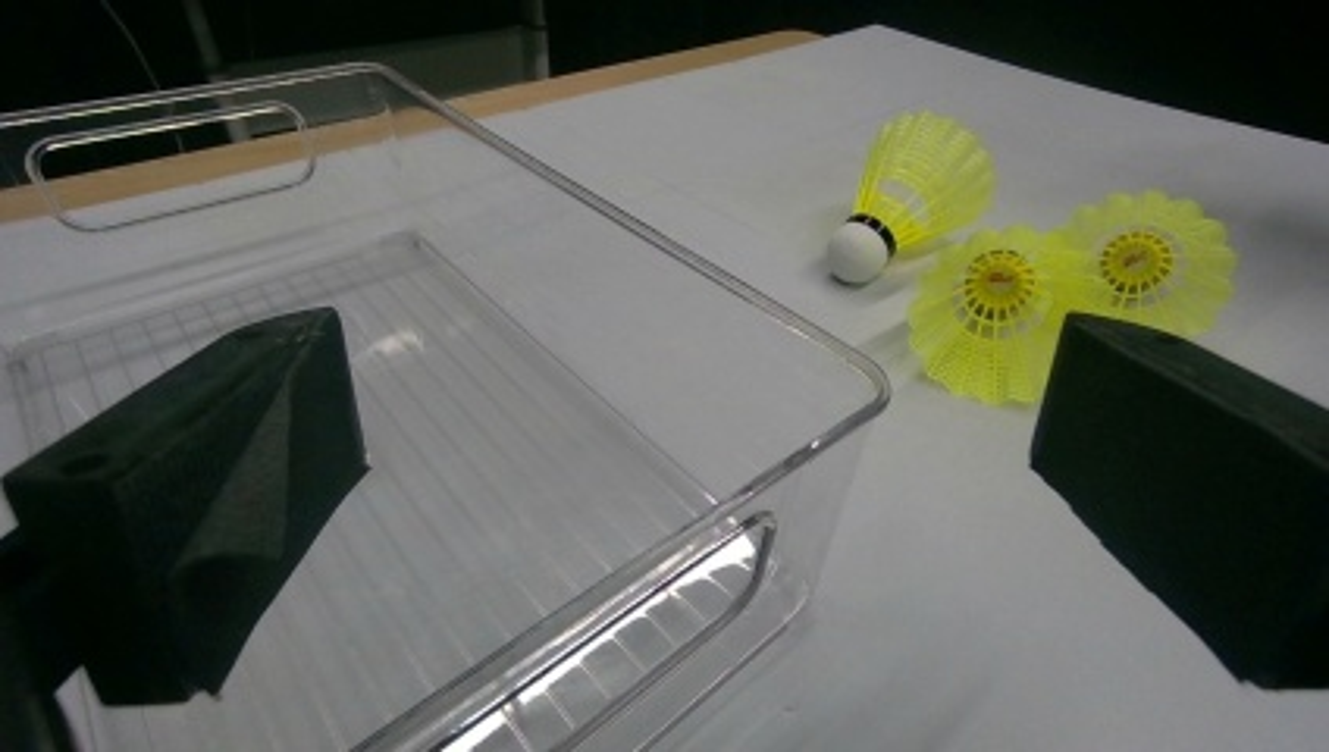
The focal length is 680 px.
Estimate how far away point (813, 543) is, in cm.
15.5
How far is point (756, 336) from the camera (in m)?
0.159
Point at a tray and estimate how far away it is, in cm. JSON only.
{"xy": [559, 562], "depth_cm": 18.9}
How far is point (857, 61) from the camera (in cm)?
59.8
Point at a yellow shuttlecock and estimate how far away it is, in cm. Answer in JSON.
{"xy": [929, 180], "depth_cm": 30.6}
